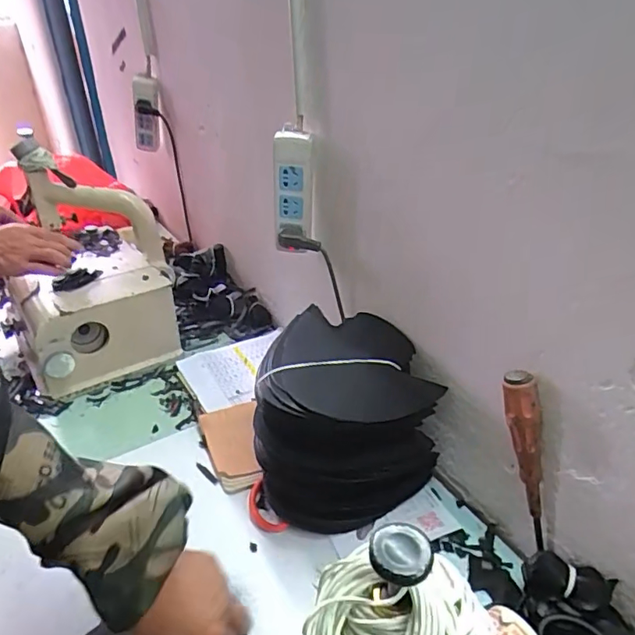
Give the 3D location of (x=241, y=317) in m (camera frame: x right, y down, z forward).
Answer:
(-0.145, 0.001, 0.995)

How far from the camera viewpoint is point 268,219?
3.734ft

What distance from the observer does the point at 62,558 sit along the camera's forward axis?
14.35 inches

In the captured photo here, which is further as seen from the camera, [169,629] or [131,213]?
[131,213]

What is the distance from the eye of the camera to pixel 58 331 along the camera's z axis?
767 mm

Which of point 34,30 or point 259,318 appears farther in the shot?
point 34,30

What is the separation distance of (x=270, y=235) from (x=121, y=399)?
1.694 ft

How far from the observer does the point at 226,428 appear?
72.8cm

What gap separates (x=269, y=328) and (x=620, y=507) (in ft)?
2.106

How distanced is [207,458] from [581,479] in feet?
1.481

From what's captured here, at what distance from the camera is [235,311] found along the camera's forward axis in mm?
990

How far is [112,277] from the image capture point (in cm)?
85.6

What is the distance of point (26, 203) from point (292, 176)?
3.010 feet

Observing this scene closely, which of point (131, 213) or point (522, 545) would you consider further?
point (131, 213)

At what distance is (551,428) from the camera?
50.9 cm

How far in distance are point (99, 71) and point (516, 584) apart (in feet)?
4.674

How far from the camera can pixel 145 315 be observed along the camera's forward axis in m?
0.852

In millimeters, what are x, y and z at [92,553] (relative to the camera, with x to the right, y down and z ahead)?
(-159, 166, 367)

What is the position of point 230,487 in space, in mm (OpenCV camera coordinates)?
(-111, 216, 664)

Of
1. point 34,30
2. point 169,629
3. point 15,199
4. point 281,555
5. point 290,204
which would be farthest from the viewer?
point 34,30

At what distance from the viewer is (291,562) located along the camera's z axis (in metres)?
0.580

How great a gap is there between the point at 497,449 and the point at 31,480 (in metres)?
0.462

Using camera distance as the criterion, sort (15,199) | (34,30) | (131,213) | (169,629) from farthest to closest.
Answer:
1. (34,30)
2. (15,199)
3. (131,213)
4. (169,629)
